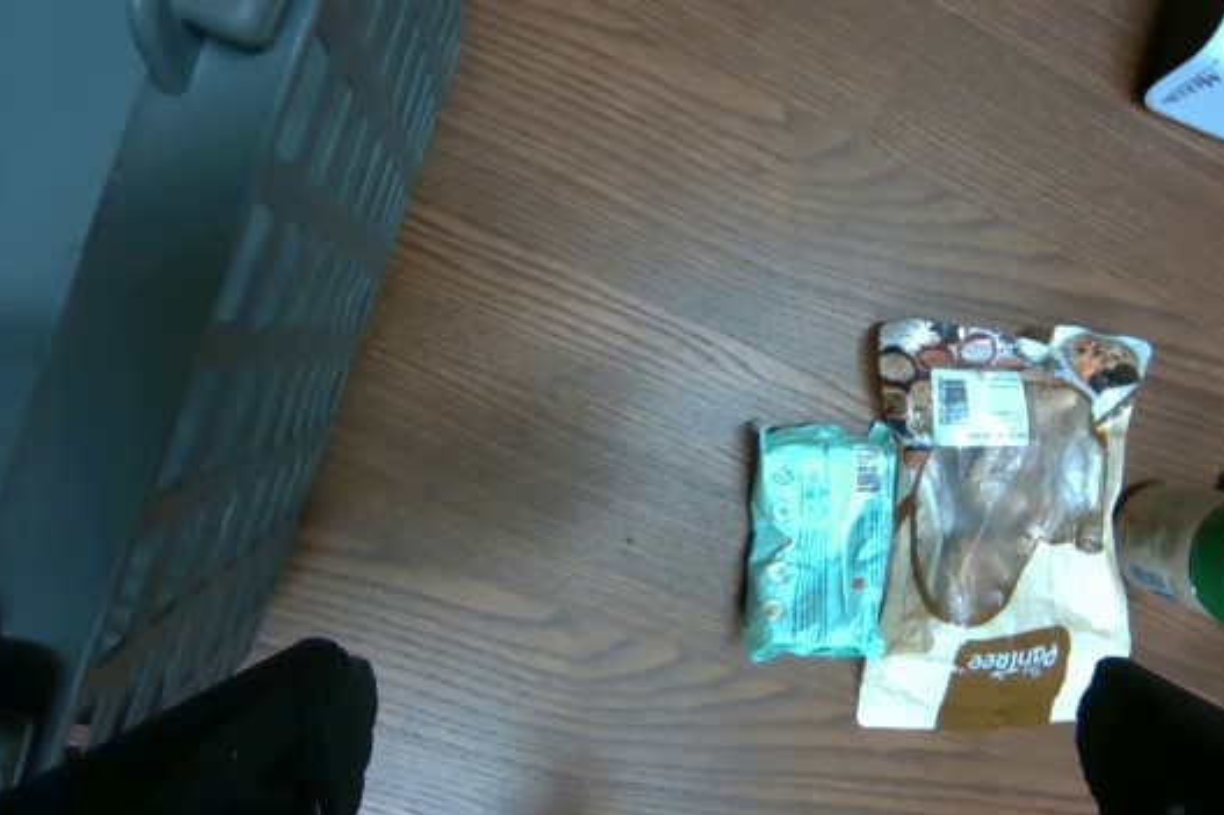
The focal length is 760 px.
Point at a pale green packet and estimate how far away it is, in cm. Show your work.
Position in the image: (825, 467)
Edge pixels: (816, 656), (826, 426)
Apparent span = √((826 − 816)² + (656 − 426)²) = 230 px
True span ≈ 11.5 cm
Depth = focal length × true span ÷ apparent span = 760 × 11.5 ÷ 230 = 38.0 cm
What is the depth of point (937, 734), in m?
0.431
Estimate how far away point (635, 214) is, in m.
0.379
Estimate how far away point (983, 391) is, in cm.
38.5
